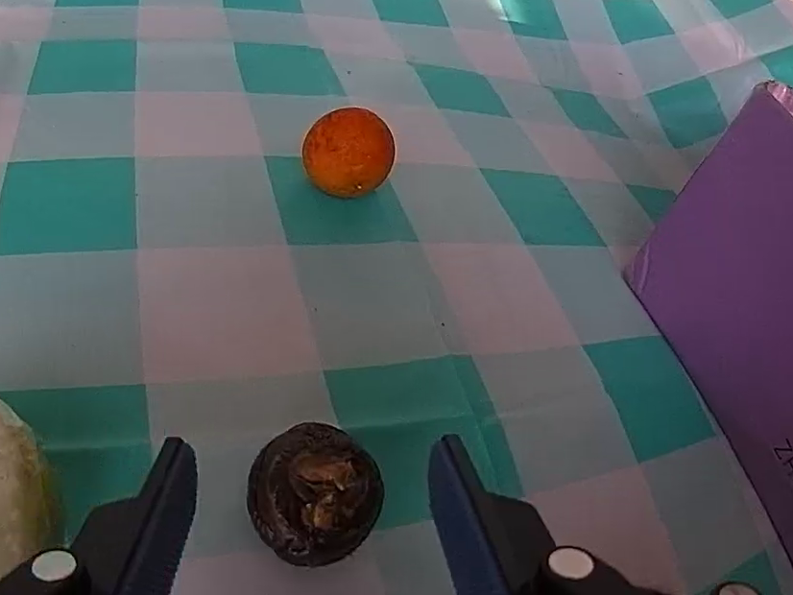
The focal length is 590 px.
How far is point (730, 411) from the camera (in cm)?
20.8
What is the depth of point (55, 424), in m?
0.16
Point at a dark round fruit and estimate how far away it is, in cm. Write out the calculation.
Pixel: (315, 487)
Opposite edges: (265, 446), (360, 542)
Span in the image = sqrt((360 - 265)**2 + (542 - 446)**2) = 135 px
Real span ~ 3.5 cm
Distance = focal length * real span / span in the image = 590 * 3.5 / 135 = 15.3 cm
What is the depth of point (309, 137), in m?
0.23
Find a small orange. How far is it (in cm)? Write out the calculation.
Pixel: (347, 150)
Opposite edges: (302, 152), (395, 152)
Span in the image = 395 - 302 = 93 px
Real span ~ 3.7 cm
Distance = focal length * real span / span in the image = 590 * 3.7 / 93 = 23.5 cm
